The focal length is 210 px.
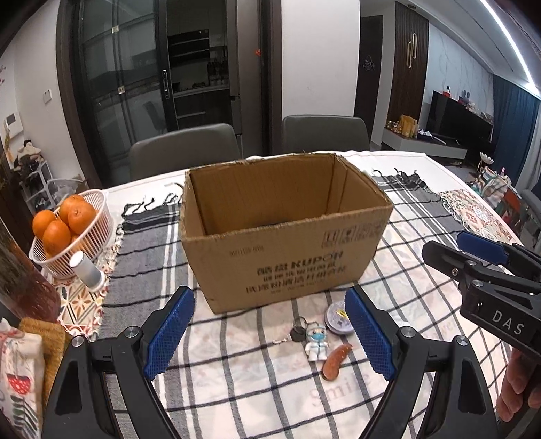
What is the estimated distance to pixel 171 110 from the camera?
47.91 inches

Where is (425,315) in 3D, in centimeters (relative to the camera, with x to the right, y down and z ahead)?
(24.9, 15.0, 25.0)

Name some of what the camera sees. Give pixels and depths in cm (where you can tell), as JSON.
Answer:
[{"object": "small figurine keychain", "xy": [315, 341], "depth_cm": 22.5}, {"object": "round tin", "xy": [336, 316], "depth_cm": 25.1}, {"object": "patterned pouch", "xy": [14, 370]}, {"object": "open cardboard box", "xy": [289, 252], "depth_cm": 21.6}, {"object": "small white cylinder", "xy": [86, 269]}]

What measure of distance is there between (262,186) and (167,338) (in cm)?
27.4

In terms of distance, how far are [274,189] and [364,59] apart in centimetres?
343.0

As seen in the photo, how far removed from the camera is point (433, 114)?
7.379 ft

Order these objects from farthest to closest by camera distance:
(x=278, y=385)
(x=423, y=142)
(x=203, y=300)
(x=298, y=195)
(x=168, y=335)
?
(x=423, y=142), (x=298, y=195), (x=203, y=300), (x=278, y=385), (x=168, y=335)

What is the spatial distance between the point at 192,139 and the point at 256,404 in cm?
67.5

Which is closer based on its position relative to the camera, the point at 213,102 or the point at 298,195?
the point at 298,195

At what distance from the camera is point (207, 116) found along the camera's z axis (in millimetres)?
2928

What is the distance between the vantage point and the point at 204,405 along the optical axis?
17.3cm

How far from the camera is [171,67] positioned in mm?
2485

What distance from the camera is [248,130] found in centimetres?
160.8

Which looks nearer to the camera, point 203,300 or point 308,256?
point 308,256

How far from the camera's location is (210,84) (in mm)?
2858

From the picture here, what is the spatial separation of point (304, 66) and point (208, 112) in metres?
2.189

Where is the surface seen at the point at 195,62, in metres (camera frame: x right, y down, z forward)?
(-1.161, -2.509, 2.554)

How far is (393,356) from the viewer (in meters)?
0.058
